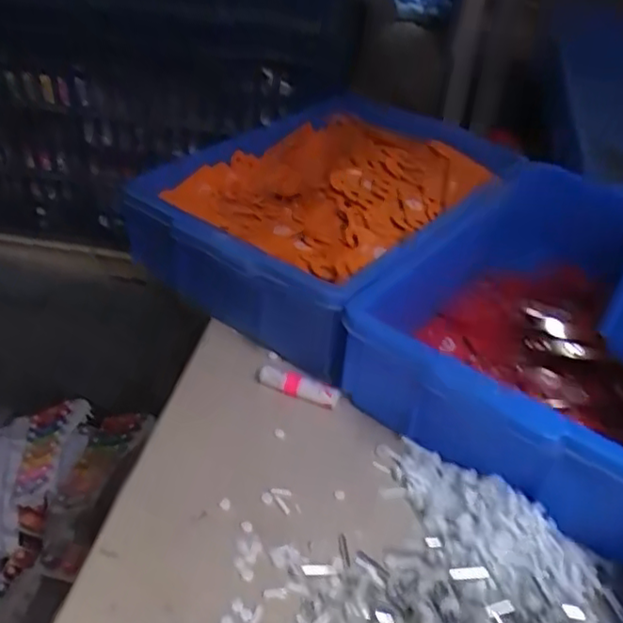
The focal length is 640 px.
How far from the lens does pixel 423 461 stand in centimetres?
47.2

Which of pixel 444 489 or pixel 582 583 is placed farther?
pixel 444 489

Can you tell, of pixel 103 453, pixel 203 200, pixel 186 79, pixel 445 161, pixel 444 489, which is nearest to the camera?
pixel 444 489

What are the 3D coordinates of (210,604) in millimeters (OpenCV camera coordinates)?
(-60, 173, 376)

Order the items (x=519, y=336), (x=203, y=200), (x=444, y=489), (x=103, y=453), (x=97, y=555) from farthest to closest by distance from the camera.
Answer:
(x=103, y=453) → (x=203, y=200) → (x=519, y=336) → (x=444, y=489) → (x=97, y=555)

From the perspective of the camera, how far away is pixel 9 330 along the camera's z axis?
1.223 m

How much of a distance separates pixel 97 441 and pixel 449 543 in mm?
939

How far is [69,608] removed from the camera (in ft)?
1.199

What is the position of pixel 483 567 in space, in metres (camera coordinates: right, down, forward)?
(0.106, 0.158, 0.394)

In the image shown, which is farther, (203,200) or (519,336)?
(203,200)

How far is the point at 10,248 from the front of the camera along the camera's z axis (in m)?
1.223

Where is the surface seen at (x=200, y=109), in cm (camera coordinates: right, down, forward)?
(-18.0, -32.9, 103.7)

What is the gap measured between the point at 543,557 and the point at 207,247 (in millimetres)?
329

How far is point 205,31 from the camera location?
0.944 m

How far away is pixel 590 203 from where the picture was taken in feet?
2.391

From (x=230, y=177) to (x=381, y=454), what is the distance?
34.7 cm

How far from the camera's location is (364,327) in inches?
17.65

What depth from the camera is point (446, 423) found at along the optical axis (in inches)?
17.32

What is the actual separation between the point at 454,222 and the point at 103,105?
2.225 ft

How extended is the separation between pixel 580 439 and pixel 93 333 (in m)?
1.012

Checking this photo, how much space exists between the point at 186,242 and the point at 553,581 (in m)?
0.366

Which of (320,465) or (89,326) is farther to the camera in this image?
(89,326)

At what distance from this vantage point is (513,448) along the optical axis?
16.18 inches
